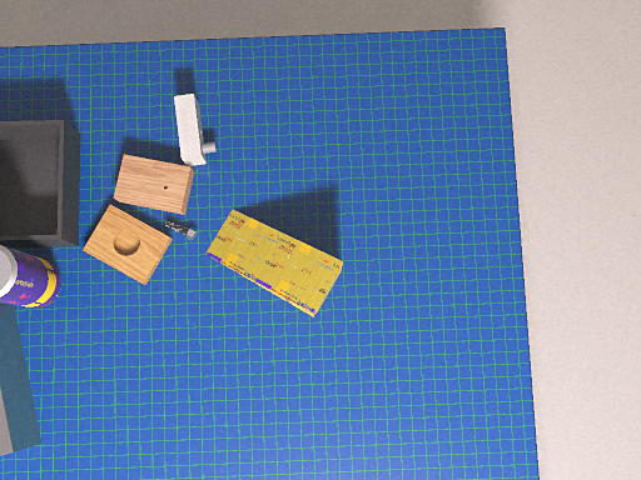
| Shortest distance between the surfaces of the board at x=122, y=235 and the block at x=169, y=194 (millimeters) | 7 |
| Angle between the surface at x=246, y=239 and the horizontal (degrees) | 35 |
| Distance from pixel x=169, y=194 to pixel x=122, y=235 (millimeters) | 72 |
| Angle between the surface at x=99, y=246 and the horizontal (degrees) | 0 |
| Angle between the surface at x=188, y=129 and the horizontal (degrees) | 0 |
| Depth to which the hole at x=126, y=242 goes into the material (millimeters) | 10 |
